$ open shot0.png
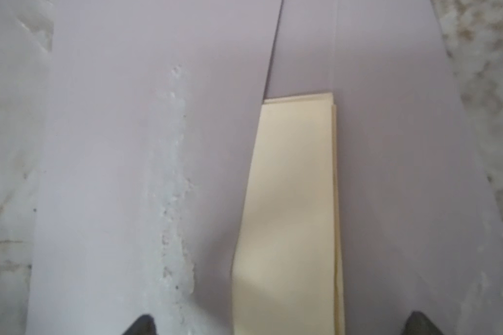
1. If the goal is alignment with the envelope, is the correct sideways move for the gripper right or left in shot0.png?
Left
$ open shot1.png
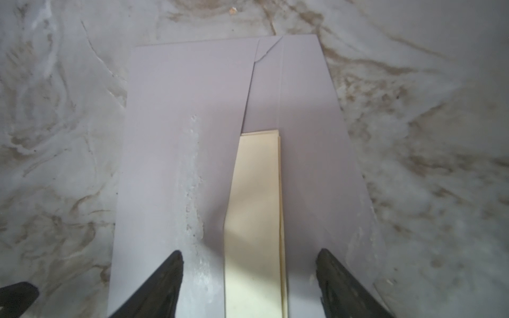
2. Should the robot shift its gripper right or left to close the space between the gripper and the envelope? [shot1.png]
Left
